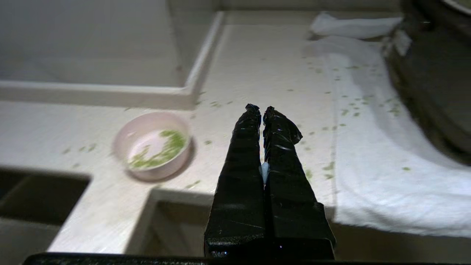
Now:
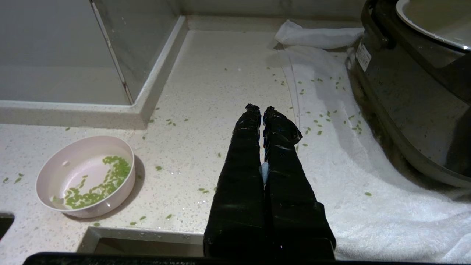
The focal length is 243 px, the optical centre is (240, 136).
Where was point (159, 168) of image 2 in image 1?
[208, 142]
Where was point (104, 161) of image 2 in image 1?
[162, 134]
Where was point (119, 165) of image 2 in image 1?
[174, 138]
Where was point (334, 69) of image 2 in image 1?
[369, 57]
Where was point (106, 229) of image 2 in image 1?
[166, 191]
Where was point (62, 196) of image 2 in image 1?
[129, 161]
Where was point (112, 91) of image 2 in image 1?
[167, 74]
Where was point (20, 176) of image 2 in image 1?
[94, 145]
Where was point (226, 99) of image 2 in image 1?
[266, 85]
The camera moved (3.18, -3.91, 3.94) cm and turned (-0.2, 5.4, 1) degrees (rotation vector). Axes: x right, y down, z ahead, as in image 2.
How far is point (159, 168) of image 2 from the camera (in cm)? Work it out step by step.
Match in image 1: (208, 142)
Lens distortion: small
Corrected for the turn = (208, 142) rotated by (0.2, -5.4, -1) degrees = (184, 142)
Disparity in y = 142 - 168 = -26 px
Pixels from centre = 142 - 136 = 6 px
Depth = (focal length × move down - pixels from centre × move ahead) / disparity = (243 × (-3.91) - 6 × 3.94) / (-26) = (-950.13 - 23.64) / (-26) = -973.77 / (-26) = 37.5 cm
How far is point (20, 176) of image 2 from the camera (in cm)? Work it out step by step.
Match in image 1: (94, 145)
Lens distortion: too large to triangulate
Estimated depth ≈ 35.3 cm
